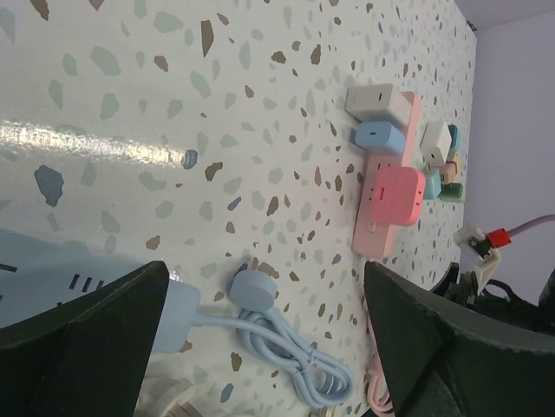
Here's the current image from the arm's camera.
The range from the camera to the spot at pixel (85, 191) is 0.193 m.
Seen from the camera, the blue power strip located at (43, 278) lies at a depth of 0.173 m.
The segment joining the pink plug located at (395, 194) and the blue plug located at (379, 137) has a length of 0.066 m.
From where the picture was taken, the white plug located at (379, 102) is about 0.359 m away.
For the pink plug located at (395, 194) versus the spot at pixel (114, 48), closer to the camera is the spot at pixel (114, 48).
